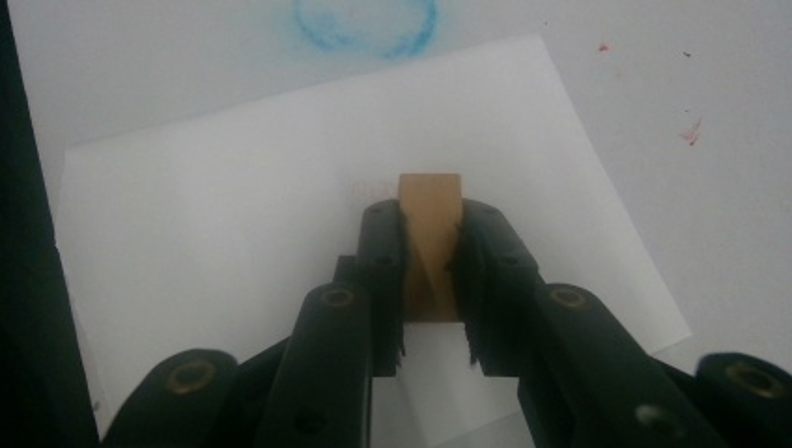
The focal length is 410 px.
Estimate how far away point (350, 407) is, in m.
0.05
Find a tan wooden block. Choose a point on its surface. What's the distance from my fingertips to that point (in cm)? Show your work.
Where the fingertips would meet: at (427, 247), depth ≈ 11.2 cm
Tan wooden block: at (430, 224), depth ≈ 9.6 cm
Ahead = object depth - fingertip depth = 9.6 - 11.2 = -1.6 cm
Right of the fingertips ≈ -0.1 cm
Down from the fingertips ≈ -0.6 cm
Straight-line distance = sqrt(ahead^2 + right^2 + down^2) = sqrt((-1.6)^2 + (-0.1)^2 + (-0.6)^2) = 1.7 cm
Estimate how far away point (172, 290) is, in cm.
10.7
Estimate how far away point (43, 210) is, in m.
0.11
